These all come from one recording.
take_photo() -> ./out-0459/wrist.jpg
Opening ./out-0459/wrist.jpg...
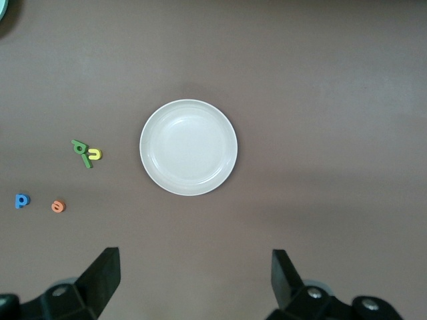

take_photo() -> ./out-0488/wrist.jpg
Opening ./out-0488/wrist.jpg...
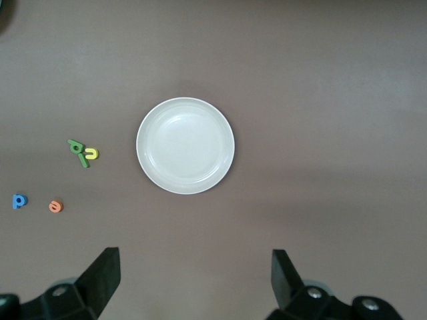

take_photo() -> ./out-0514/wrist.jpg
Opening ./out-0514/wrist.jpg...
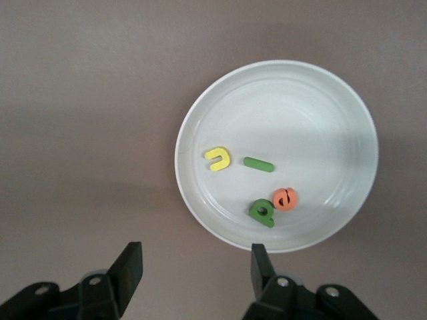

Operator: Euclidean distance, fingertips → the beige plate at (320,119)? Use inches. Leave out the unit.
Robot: 7.1
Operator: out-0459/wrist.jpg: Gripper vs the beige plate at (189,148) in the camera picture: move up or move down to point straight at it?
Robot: up
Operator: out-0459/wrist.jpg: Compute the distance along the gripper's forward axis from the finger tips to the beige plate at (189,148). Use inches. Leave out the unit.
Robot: 15.3
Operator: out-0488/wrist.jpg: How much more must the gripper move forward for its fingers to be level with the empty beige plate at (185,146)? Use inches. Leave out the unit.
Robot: 15.3
